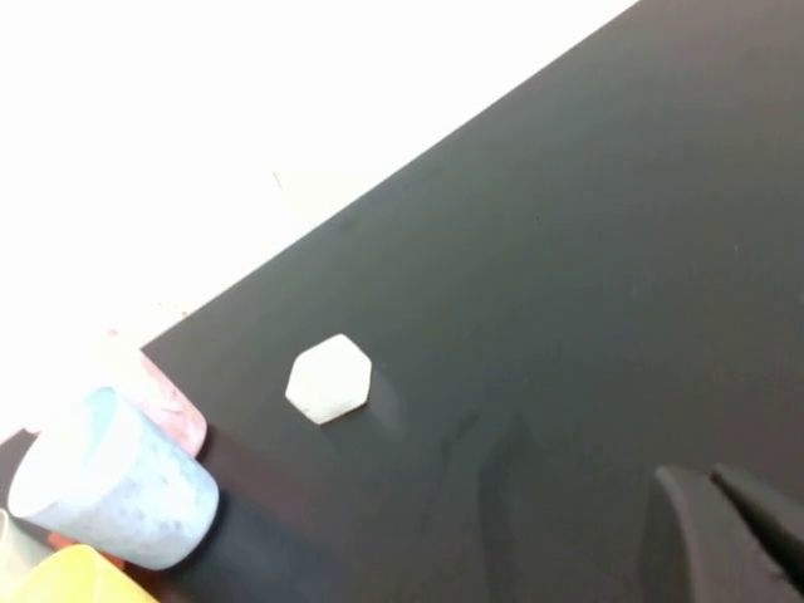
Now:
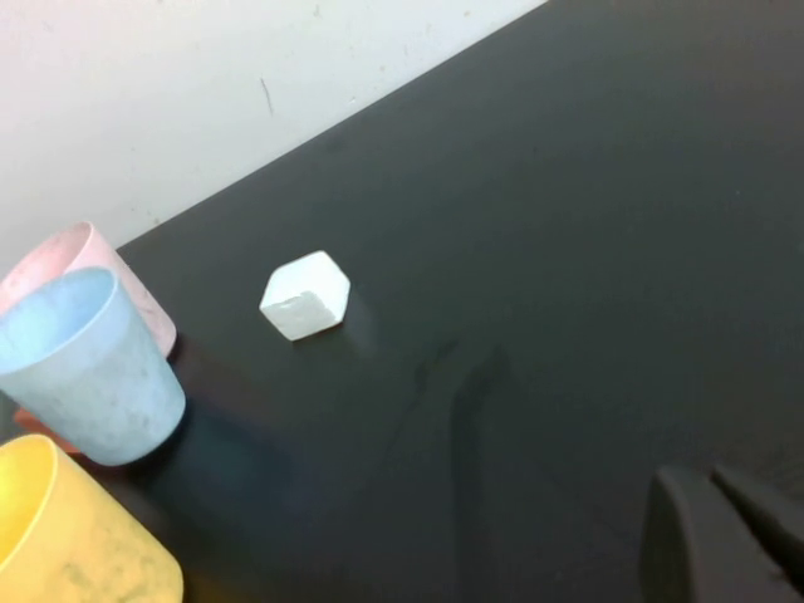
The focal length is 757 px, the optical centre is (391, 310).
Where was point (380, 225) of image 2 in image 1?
[395, 302]
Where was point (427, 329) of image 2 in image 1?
[449, 404]
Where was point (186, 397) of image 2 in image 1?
[219, 490]
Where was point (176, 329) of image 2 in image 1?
[206, 422]
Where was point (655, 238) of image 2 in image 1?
[662, 296]
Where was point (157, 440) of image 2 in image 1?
[194, 539]
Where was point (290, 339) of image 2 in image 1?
[317, 423]
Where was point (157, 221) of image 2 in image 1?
[183, 314]
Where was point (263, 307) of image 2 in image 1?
[288, 393]
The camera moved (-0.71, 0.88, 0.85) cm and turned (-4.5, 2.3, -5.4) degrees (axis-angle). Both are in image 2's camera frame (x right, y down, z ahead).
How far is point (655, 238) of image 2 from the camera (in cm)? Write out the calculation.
In image 1: (662, 296)
Lens distortion: small
Without the rotation = (662, 296) rotated by (4.5, -2.3, 5.4) degrees = (632, 261)
Shift in x = 632 - 655 = -23 px
Pixels from centre = 632 - 391 = 241 px
Depth = (focal length * move right - pixels from centre * move ahead) / shift = (757 * (-0.71) - 241 * 0.85) / (-23) = (-537.47 - 204.85) / (-23) = -742.32 / (-23) = 32.3 cm
